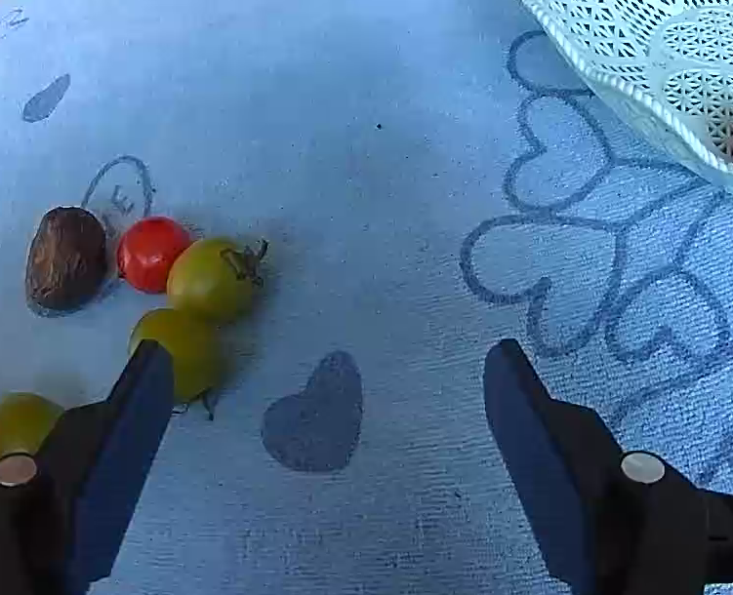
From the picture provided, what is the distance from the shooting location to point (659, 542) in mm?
67

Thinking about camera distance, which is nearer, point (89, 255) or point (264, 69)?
point (89, 255)

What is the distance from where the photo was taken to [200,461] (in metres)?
0.174

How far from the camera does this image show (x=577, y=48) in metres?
0.137

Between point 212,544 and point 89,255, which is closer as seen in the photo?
point 212,544

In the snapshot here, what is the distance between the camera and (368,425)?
0.169 m

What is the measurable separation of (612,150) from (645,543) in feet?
0.514

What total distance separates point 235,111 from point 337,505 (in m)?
0.173

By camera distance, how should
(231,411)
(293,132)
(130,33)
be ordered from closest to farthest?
(231,411)
(293,132)
(130,33)

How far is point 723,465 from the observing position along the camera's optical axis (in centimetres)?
13.3

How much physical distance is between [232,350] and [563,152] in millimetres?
130

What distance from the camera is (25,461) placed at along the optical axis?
0.077m

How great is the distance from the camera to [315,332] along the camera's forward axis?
0.616 ft

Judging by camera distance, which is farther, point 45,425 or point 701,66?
point 701,66

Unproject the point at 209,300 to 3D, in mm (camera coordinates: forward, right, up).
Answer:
(182, -48, -2)

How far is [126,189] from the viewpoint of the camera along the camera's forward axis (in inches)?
9.50

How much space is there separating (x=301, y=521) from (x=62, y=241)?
129 mm

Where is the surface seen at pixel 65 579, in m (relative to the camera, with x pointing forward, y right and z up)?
(0.065, -0.037, -0.038)

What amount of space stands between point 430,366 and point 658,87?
13.2cm

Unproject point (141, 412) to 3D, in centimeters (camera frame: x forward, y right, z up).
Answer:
(10.1, -4.0, -2.2)

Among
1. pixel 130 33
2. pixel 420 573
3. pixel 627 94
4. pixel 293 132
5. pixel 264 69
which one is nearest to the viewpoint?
pixel 627 94

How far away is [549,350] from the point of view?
16.4 centimetres

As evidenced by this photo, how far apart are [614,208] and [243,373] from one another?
0.129m
